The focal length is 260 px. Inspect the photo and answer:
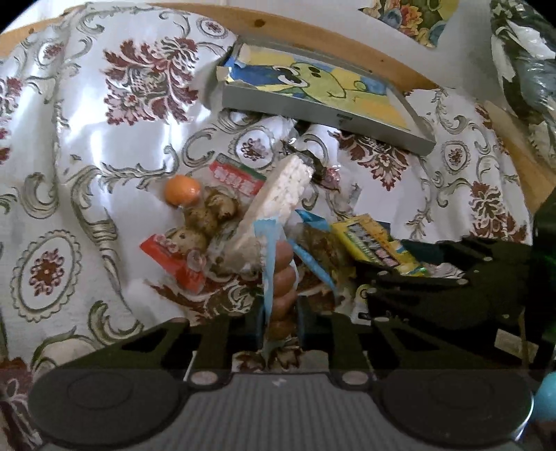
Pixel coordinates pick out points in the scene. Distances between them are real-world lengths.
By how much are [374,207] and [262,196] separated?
0.17 metres

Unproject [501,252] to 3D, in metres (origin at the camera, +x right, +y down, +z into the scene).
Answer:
(0.167, 0.008, 0.142)

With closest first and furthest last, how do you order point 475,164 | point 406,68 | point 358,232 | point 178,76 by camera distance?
point 358,232
point 178,76
point 475,164
point 406,68

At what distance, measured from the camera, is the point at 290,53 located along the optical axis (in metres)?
0.44

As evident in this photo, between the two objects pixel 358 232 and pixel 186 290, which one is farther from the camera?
pixel 358 232

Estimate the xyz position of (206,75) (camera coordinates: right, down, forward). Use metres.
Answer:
(-0.108, -0.242, 0.308)

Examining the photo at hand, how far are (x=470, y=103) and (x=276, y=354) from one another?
1.966 ft

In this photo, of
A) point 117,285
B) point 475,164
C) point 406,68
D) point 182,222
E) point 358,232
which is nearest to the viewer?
point 117,285

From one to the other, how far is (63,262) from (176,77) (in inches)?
10.60

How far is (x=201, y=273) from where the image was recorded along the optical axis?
0.673ft

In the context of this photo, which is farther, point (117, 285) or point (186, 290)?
point (186, 290)

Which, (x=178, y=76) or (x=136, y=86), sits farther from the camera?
(x=178, y=76)

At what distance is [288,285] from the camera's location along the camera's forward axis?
14.8 centimetres

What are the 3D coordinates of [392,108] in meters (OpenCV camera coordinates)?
(0.239, -0.282, 0.459)

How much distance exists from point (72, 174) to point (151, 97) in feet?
0.50

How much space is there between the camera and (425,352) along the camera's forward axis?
65mm

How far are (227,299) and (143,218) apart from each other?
104 mm

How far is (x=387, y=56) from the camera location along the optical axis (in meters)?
0.44

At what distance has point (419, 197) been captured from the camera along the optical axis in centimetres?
35.6

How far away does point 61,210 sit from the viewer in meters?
0.16

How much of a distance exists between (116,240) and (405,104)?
0.55 metres

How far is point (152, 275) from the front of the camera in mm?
176

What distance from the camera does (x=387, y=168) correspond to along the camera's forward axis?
0.34 m
